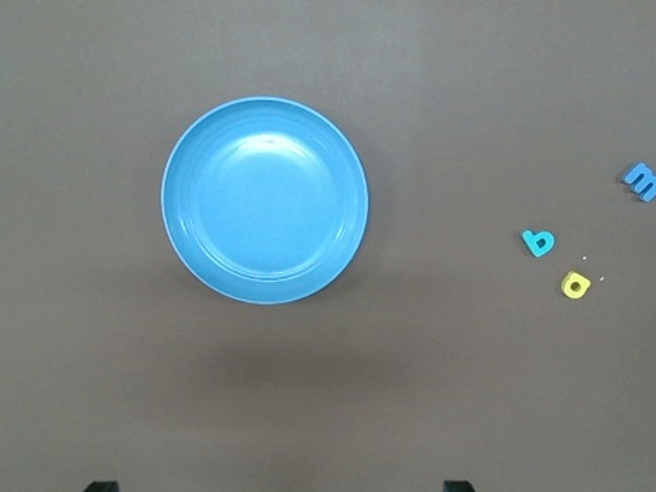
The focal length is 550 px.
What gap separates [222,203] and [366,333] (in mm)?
201

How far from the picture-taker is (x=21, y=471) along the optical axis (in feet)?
1.950

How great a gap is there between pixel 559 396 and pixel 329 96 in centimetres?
40.6

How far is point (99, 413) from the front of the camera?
58.5cm

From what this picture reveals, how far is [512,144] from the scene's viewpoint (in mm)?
549

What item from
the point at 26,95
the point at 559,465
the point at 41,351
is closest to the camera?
the point at 26,95

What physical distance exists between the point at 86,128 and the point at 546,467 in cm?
61.4

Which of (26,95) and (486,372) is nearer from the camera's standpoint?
(26,95)

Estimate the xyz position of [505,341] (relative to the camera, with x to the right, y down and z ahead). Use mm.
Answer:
(191, 104, 584)

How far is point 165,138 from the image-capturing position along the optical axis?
1.764 feet

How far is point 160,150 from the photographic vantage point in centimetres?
53.9

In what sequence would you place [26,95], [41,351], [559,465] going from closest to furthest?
[26,95], [41,351], [559,465]

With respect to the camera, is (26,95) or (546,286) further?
(546,286)

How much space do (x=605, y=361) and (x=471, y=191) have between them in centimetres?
24.4

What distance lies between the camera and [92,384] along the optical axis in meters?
0.579

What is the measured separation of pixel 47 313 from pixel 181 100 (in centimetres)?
26.3

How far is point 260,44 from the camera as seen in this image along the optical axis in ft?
1.727

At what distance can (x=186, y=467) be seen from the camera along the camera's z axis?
0.599m

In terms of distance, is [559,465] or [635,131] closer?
[635,131]

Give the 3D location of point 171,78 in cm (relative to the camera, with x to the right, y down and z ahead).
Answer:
(-14.9, -15.9, 52.9)

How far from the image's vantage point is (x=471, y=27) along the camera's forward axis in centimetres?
53.0

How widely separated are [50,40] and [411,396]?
1.667ft

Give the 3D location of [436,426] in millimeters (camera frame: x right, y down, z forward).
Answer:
(121, 202, 599)
